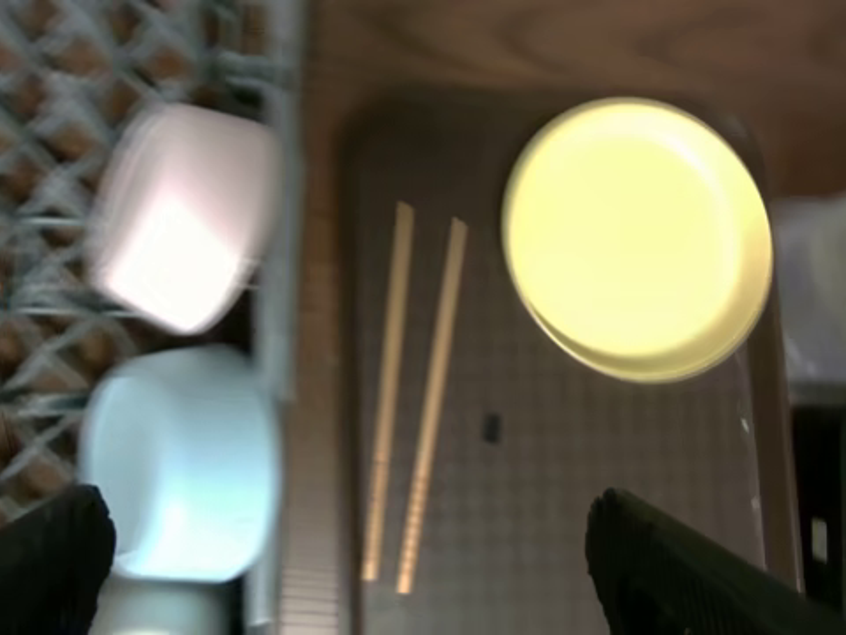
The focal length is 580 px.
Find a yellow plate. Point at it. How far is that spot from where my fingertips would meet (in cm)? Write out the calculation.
Where the fingertips would meet: pixel (337, 521), depth ≈ 9.5 cm
Yellow plate: pixel (638, 247), depth ≈ 38.7 cm
Forward = object depth − fingertip depth = 38.7 − 9.5 = 29.2 cm
Right of the fingertips ≈ 20.2 cm
Down from the fingertips ≈ -8.2 cm
Total distance = √(forward² + right² + down²) = √(29.2² + 20.2² + (-8.2)²) = 36.4 cm
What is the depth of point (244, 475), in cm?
24.2
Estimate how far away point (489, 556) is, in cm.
35.9
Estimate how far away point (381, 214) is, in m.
0.374
